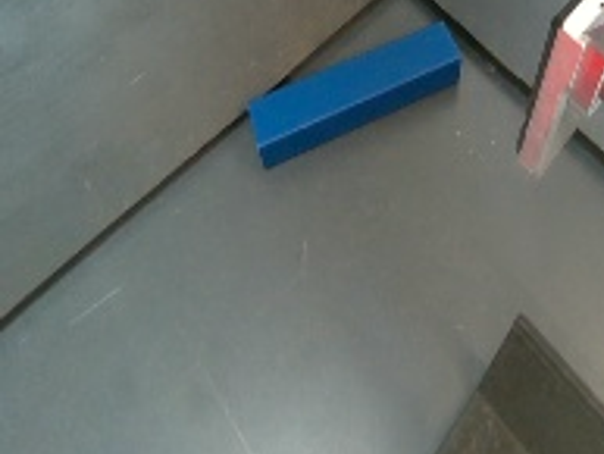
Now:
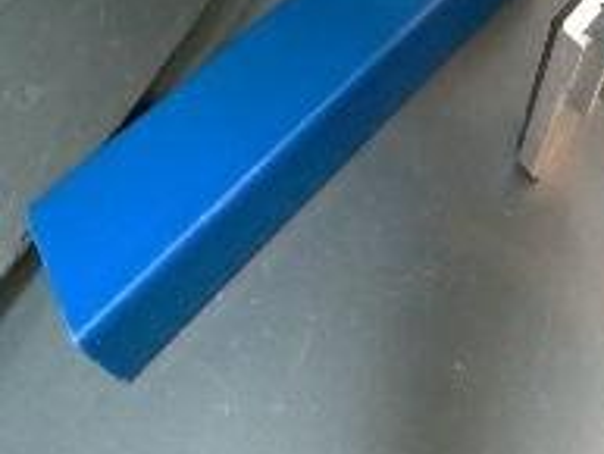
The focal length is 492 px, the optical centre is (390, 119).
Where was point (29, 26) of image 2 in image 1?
[258, 39]
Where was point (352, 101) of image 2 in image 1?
[359, 108]
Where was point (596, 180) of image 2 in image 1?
[443, 173]
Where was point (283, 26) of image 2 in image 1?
[342, 71]
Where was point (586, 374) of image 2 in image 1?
[410, 229]
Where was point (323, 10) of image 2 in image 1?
[358, 70]
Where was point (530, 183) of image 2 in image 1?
[418, 164]
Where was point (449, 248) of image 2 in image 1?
[380, 173]
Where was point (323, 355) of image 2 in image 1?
[328, 187]
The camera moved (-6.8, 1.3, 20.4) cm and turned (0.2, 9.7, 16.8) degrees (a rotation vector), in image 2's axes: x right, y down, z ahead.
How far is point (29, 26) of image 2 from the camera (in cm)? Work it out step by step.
Match in image 1: (258, 39)
Lens distortion: small, but non-square pixels can throw off triangulation
Depth by eye: about 12.1 cm
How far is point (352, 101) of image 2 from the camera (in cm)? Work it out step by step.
Match in image 1: (359, 108)
Lens distortion: small
Without the rotation = (359, 108) rotated by (-0.2, -9.7, -16.8) degrees = (273, 131)
Shift in x = 273 - 352 = -79 px
Pixels from centre = 273 - 390 = -117 px
Depth = (focal length * move right - pixels from centre * move ahead) / shift = (492 * (-6.8) - (-117) * 20.4) / (-79) = (-3345.6 - (-2386.8)) / (-79) = -958.8 / (-79) = 12.1 cm
